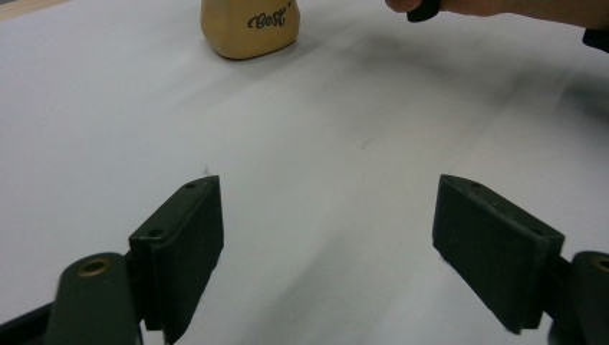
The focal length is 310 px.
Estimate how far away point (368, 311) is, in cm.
14.0
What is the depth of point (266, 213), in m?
0.170
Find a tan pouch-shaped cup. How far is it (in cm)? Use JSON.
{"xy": [247, 26], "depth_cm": 23.6}
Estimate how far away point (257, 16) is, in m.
0.233
